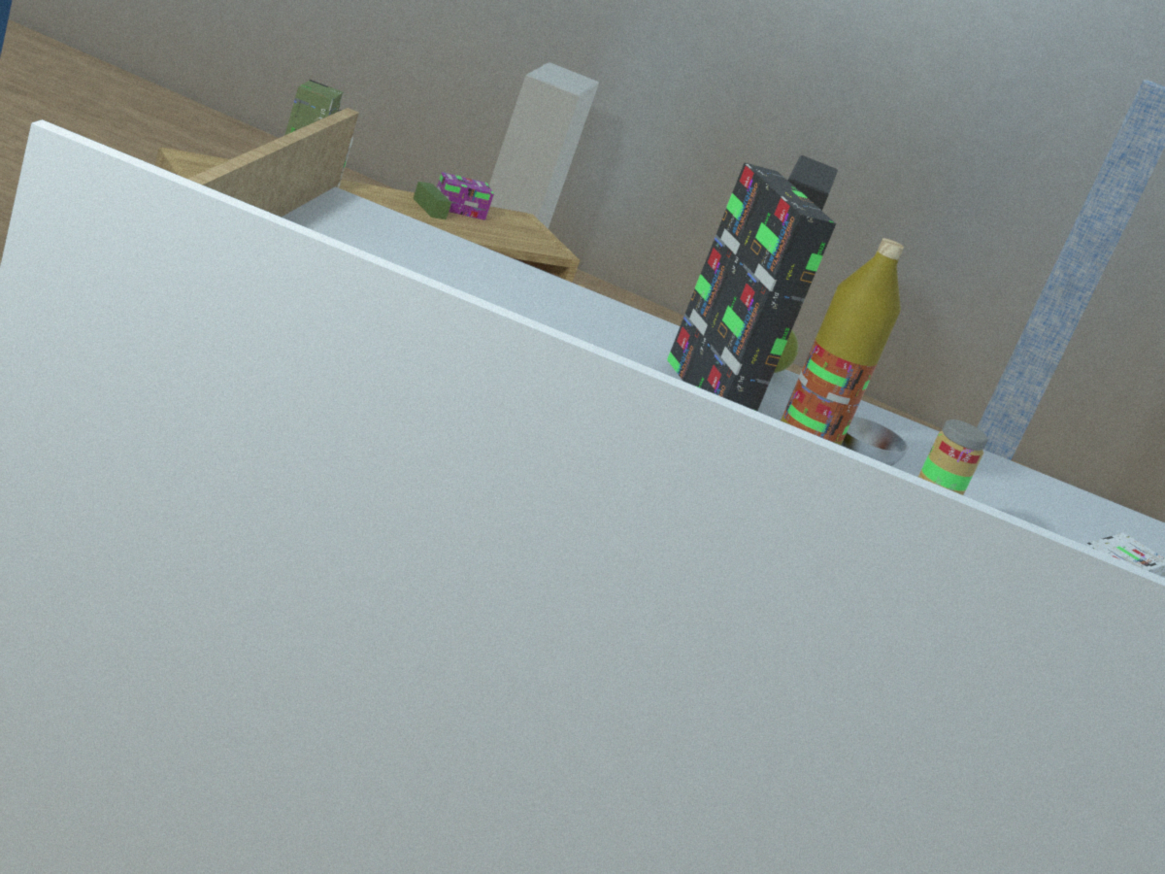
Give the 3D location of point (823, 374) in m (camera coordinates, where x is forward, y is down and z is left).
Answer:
(2.228, -0.082, -0.316)

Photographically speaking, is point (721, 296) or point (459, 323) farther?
point (721, 296)

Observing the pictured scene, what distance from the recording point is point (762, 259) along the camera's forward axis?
2247 millimetres

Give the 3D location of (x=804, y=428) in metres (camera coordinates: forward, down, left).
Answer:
(2.257, -0.011, -0.295)

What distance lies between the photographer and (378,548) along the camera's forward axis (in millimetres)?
1699

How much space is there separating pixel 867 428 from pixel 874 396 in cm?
316.0

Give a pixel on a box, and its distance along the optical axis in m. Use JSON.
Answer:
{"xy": [750, 287], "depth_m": 2.263}

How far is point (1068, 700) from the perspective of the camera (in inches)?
62.92

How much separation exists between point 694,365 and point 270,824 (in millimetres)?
895

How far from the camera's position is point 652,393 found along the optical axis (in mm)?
1584

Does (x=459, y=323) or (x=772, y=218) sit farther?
(x=772, y=218)

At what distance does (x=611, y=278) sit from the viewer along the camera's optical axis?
5.64 m

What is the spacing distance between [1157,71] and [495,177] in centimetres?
195.7

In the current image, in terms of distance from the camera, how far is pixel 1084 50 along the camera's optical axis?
4999mm

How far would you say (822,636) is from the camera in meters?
1.63

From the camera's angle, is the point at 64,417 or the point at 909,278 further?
the point at 909,278

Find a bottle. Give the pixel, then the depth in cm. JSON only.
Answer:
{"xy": [848, 348], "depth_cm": 220.6}

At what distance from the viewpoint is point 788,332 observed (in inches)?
88.82

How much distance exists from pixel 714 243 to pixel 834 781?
0.93 m
